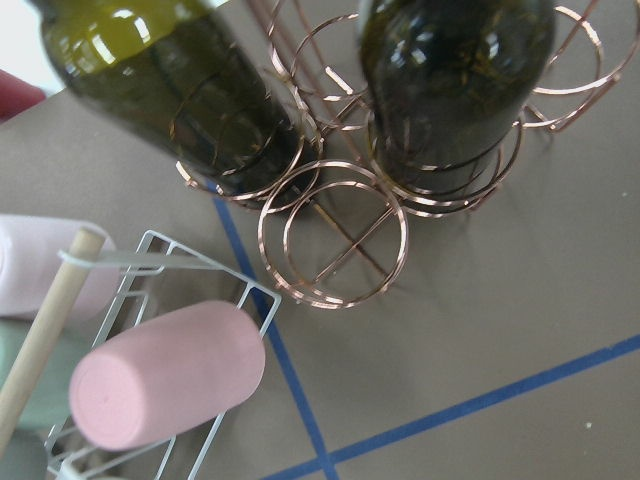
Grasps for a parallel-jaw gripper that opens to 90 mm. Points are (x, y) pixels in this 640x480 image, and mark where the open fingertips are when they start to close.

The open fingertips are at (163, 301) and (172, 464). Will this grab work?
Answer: Yes

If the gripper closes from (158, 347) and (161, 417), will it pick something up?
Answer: No

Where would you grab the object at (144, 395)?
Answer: [[144, 453], [154, 311]]

